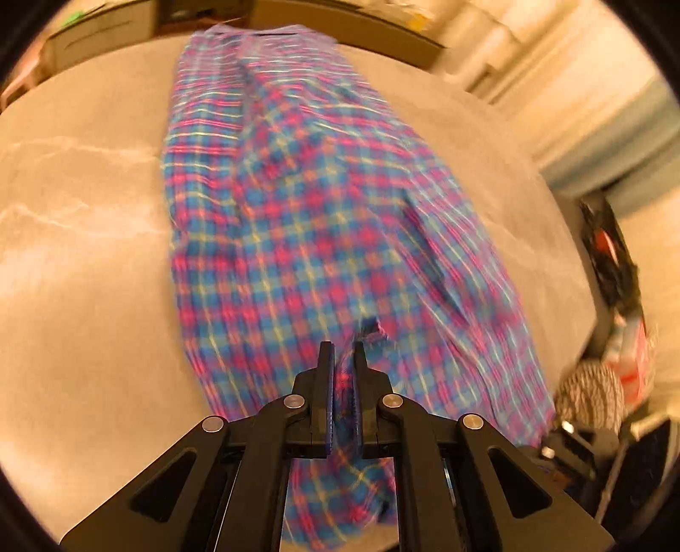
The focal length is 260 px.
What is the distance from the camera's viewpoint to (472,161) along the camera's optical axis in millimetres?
300

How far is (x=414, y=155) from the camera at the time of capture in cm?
23.7

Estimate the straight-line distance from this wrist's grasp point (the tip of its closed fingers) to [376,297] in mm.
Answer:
51

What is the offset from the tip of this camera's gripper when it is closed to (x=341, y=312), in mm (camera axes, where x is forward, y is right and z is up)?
(25, 4, 18)

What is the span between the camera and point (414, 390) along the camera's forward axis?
0.504ft

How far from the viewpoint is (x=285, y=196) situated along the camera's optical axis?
173 millimetres

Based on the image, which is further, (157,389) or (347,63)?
(347,63)

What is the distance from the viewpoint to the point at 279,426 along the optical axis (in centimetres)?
6.3

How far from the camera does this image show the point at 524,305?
0.798ft

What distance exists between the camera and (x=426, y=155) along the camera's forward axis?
24.9cm

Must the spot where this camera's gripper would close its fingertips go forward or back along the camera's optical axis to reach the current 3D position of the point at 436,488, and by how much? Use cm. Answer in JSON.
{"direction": "back", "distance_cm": 9.1}

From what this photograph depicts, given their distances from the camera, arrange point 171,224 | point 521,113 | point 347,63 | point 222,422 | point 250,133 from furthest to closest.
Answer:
point 521,113, point 347,63, point 250,133, point 171,224, point 222,422

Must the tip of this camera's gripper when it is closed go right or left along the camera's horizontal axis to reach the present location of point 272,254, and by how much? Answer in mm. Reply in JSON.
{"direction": "left", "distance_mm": 38}

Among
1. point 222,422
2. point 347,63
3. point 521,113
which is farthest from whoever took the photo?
point 521,113

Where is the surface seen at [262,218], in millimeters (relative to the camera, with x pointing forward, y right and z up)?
(165, -47, 43)

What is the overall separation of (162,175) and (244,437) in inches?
6.86

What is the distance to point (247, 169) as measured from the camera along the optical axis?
173 millimetres

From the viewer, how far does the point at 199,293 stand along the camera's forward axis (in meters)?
0.137

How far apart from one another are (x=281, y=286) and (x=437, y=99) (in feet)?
1.386

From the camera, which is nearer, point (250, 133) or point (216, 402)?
point (216, 402)

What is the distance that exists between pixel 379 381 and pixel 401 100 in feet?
1.174

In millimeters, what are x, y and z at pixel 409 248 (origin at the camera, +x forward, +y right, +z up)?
(196, 57, 28)

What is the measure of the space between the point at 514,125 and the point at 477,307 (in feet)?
6.106

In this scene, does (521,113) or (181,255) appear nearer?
(181,255)

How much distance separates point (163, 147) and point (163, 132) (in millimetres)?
23

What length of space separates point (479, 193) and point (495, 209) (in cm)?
3.2

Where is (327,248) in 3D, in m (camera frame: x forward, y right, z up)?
(0.167, -0.005, 0.023)
